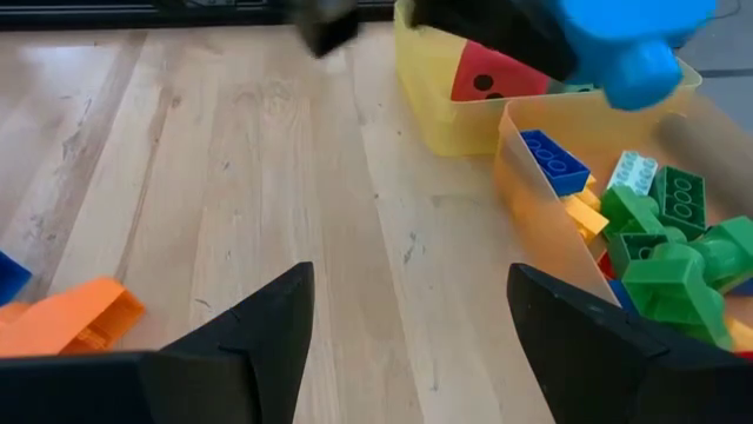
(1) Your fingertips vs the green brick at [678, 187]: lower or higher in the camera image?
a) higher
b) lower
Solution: b
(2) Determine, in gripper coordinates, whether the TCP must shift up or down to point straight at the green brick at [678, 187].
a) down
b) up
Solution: a
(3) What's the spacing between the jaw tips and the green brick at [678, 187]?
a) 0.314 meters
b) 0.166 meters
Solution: a
